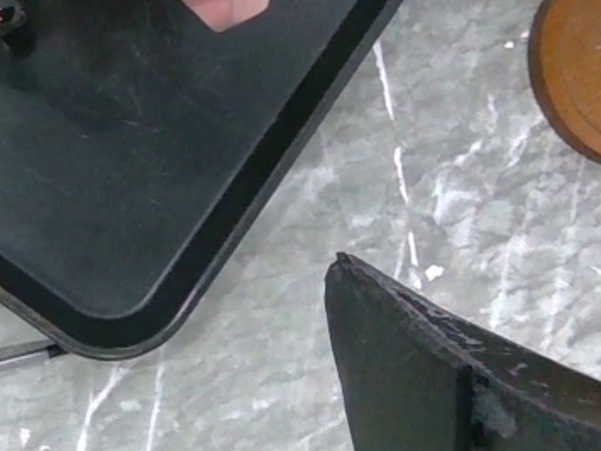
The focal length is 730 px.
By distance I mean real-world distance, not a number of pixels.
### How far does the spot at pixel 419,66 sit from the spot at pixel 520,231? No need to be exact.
roughly 9 cm

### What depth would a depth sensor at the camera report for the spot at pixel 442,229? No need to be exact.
roughly 38 cm

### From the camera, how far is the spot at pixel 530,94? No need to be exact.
roughly 39 cm

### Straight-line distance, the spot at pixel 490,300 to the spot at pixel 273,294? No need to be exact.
roughly 11 cm

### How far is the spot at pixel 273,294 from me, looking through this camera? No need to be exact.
roughly 35 cm

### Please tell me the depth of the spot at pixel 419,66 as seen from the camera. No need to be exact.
roughly 38 cm

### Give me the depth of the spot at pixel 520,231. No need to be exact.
roughly 39 cm

